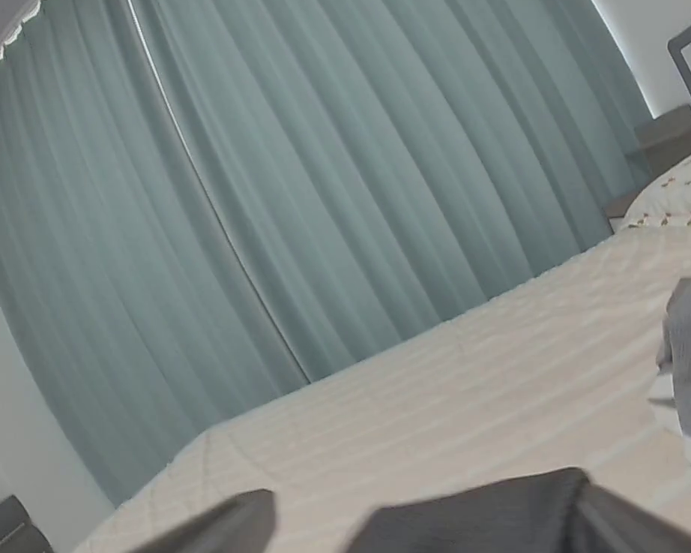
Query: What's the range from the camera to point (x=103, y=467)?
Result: Approx. 1.97 m.
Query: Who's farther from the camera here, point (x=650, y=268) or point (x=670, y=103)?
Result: Point (x=670, y=103).
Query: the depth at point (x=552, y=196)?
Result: Approx. 1.29 m.
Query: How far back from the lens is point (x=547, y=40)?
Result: Approx. 1.22 m.
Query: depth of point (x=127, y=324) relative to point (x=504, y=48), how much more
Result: Approx. 0.50 m.
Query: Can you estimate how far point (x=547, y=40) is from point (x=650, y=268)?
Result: Approx. 1.11 m.
